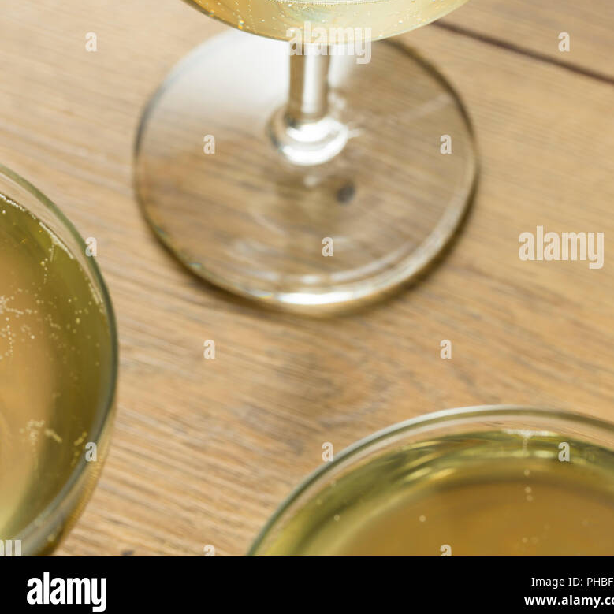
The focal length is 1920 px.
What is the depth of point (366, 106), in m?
0.412
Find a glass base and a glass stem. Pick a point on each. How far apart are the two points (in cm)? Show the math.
Glass base: pixel (303, 205), depth ~ 40.0 cm
Glass stem: pixel (308, 113), depth ~ 40.5 cm
Offset across the image ~ 1.9 cm
Depth offset = 40.5 - 40.0 = 0.5 cm
Straight-line distance = sqrt(offset across the image**2 + depth offset**2) = sqrt(1.9**2 + 0.5**2) = 2.0 cm
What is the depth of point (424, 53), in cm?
41.1
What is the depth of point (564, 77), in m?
0.402
